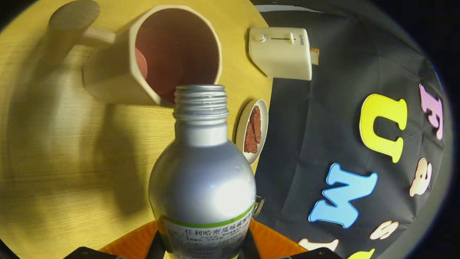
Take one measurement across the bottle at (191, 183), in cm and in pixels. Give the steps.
Actual size ≈ 5.7 cm
Endpoints: (149, 183), (255, 183)
Size in the image = 255 - 149 = 106 px
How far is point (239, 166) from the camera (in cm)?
8.6
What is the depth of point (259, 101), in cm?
47.9
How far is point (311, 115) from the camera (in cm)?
62.8
